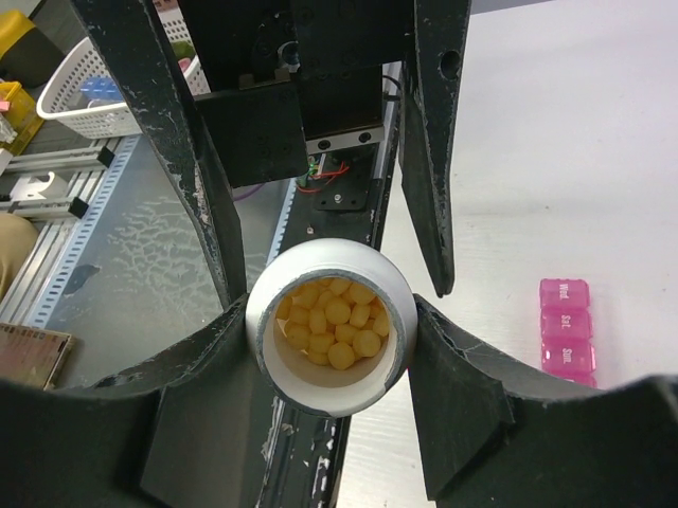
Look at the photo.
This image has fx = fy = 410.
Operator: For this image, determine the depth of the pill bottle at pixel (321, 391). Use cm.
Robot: It's about 12.7 cm away.
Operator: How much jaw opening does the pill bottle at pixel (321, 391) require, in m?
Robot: Maybe 0.050 m.
